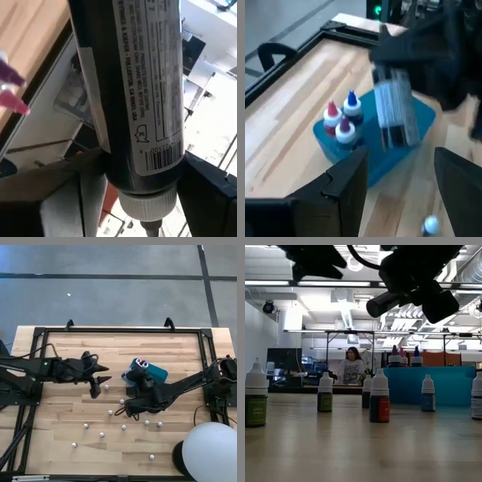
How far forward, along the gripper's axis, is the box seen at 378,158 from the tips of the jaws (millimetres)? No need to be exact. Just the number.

226

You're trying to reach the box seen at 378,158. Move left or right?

left

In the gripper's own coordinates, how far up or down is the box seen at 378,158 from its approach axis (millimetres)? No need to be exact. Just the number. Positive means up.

-131

